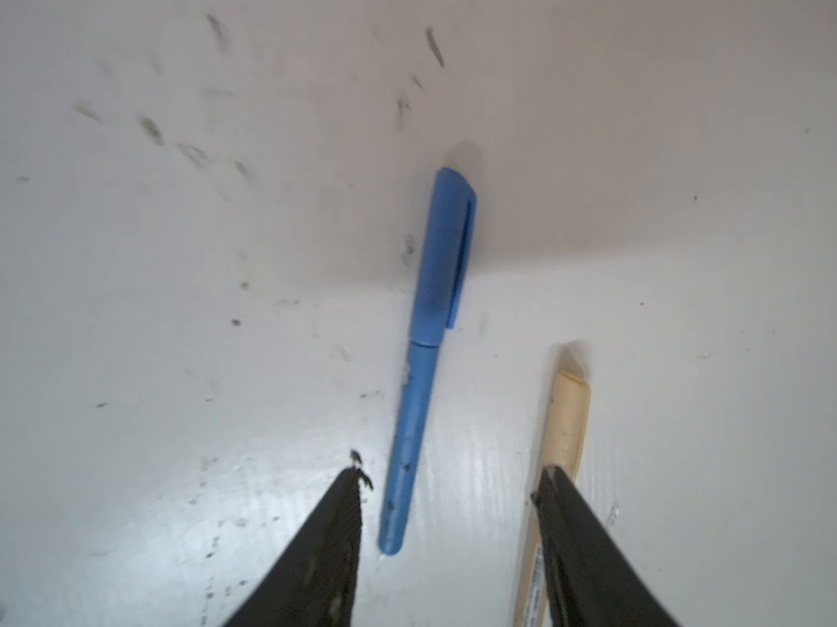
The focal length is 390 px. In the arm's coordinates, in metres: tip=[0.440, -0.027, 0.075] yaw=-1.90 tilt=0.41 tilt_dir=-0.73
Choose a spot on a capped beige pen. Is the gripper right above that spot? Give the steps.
Capped beige pen: at (564, 431)
Where the gripper would land: (424, 401)
Gap right in the picture ≈ 0.056 m
Gap up in the picture ≈ -0.016 m
Picture right, in the arm's axes = (cos(yaw), sin(yaw)) = (cos(-1.90), sin(-1.90)) = (-0.323, -0.946)
Picture up, in the arm's axes = (-sin(yaw), cos(yaw)) = (0.946, -0.323)
Move = gap right × picture right + gap up × picture up = 0.056 × (-0.323, -0.946) + (-0.016) × (0.946, -0.323) = (-0.033, -0.048) m
Target = tip + move = (0.440, -0.027) + (-0.033, -0.048) = (0.407, -0.075) m
Length of the move = √((-0.033)² + (-0.048)²) = 0.058 m
Lined up (within 0.02 m)? 0.058 ≥ 0.02, so no
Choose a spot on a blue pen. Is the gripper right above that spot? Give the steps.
Blue pen: at (426, 352)
Where the gripper would land: (424, 401)
Gap right in the picture ≈ 0.001 m
Gap up in the picture ≈ 0.017 m
Picture right, in the arm's axes = (cos(yaw), sin(yaw)) = (cos(-1.90), sin(-1.90)) = (-0.323, -0.946)
Picture up, in the arm's axes = (-sin(yaw), cos(yaw)) = (0.946, -0.323)
Move = gap right × picture right + gap up × picture up = 0.001 × (-0.323, -0.946) + 0.017 × (0.946, -0.323) = (0.016, -0.006) m
Target = tip + move = (0.440, -0.027) + (0.016, -0.006) = (0.456, -0.033) m
Length of the move = √(0.016² + (-0.006)²) = 0.017 m
Lined up (within 0.02 m)? 0.017 < 0.02, so yes
